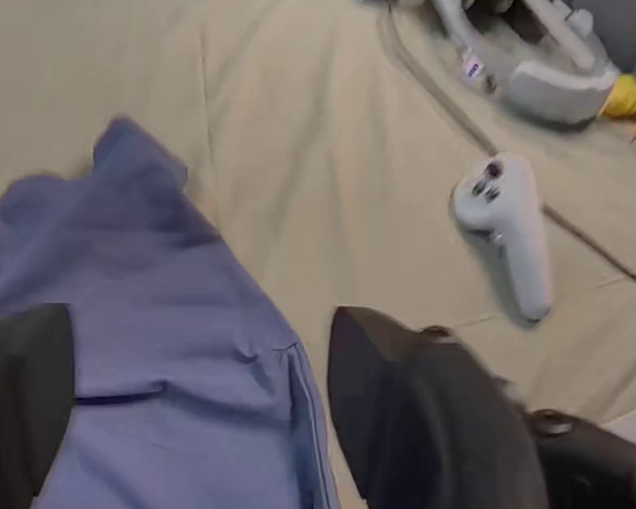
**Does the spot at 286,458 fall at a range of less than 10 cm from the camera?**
no

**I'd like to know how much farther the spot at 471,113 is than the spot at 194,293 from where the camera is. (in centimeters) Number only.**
16.4

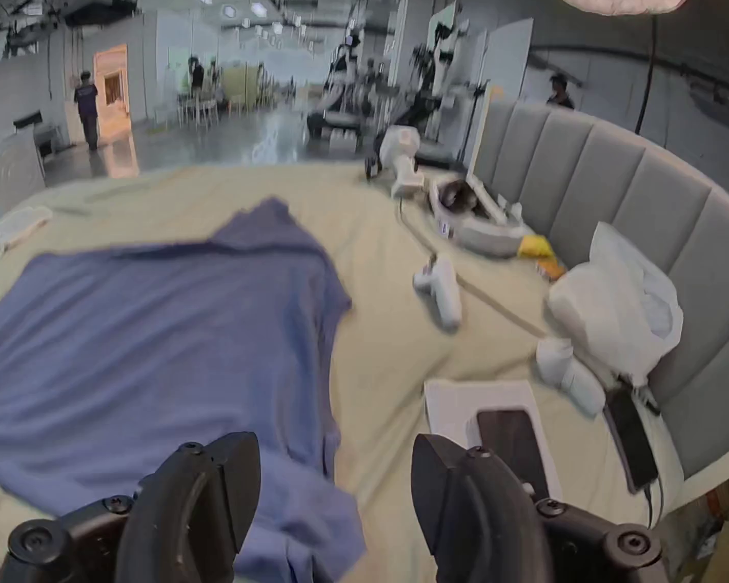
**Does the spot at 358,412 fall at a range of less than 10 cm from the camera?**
no

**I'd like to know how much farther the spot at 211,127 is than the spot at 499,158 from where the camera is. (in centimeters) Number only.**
306.2

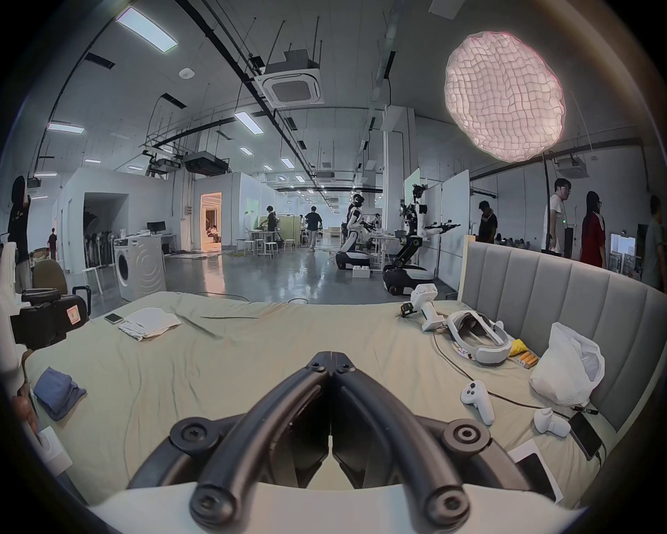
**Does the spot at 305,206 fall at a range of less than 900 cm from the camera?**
yes

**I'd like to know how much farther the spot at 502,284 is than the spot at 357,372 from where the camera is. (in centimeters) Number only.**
55.5

